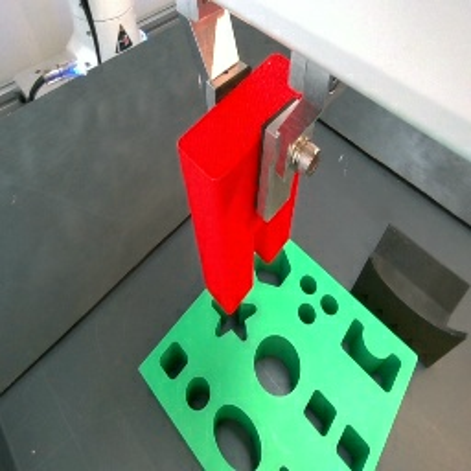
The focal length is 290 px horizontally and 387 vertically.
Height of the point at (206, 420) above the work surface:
4.9 centimetres
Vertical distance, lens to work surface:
36.9 centimetres
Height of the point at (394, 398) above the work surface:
4.7 centimetres
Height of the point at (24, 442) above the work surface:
0.0 centimetres
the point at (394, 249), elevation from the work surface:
2.3 centimetres
